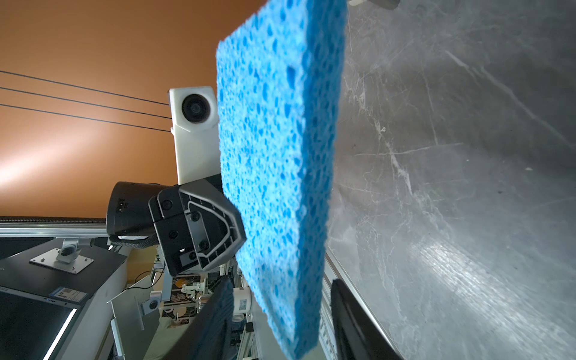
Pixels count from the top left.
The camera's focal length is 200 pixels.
Looking at the image, how far left or right of the fingertips is the skewed blue sponge at x=280, y=58 (millimeters)? No need to be exact. Return JSON. Positive means right. Answer: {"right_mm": -1}
Before grasping, in my camera's picture, do I need to go up or down to point straight at the skewed blue sponge at x=280, y=58? Return JSON. Answer: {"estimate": "up"}
What is the projected distance from the fingertips to the skewed blue sponge at x=280, y=58 along the approach direction (millimeters)? No need to be exact. Return JSON. Answer: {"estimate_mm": 8}
